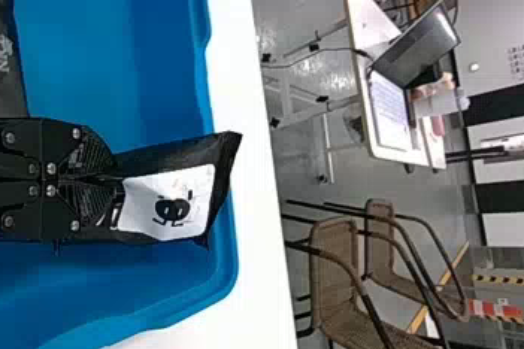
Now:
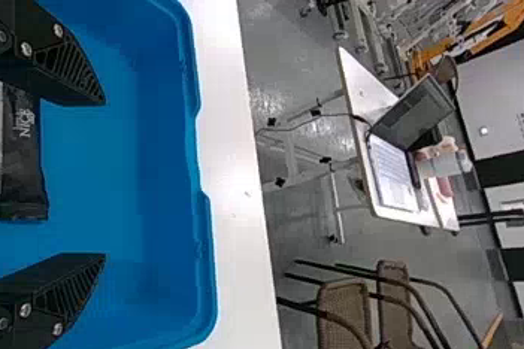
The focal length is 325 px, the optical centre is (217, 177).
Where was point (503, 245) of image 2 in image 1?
[478, 181]
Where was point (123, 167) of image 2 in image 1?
[122, 109]
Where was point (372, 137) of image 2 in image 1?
[373, 74]
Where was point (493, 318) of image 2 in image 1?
[461, 246]
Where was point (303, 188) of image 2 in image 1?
[296, 129]
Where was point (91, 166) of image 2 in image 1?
[86, 107]
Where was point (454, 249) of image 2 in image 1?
[433, 186]
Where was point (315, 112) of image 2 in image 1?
[314, 47]
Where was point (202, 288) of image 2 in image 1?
[221, 241]
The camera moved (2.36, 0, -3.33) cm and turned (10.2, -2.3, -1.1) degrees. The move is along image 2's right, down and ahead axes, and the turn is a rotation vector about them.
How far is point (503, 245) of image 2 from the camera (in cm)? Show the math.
Same point in image 1: (478, 181)
Lens distortion: small
Without the rotation = (478, 181) rotated by (-10.2, 2.3, 1.1) degrees = (505, 246)
Disparity in x = 505 - 503 = 2 px, too small to triangulate
Depth ≈ 763.6 cm
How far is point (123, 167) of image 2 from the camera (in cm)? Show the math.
Same point in image 1: (122, 109)
Lens distortion: small
Without the rotation = (122, 109) rotated by (-10.2, 2.3, 1.1) degrees = (139, 167)
Disparity in x = 139 - 123 = 16 px
Pixels from centre = 139 - 217 = -78 px
Depth = (focal length * move right - pixels from centre * move ahead) / disparity = (325 * 2.36 - (-78) * (-3.33)) / 16 = (767 - 259.74) / 16 = 507.26 / 16 = 31.7 cm
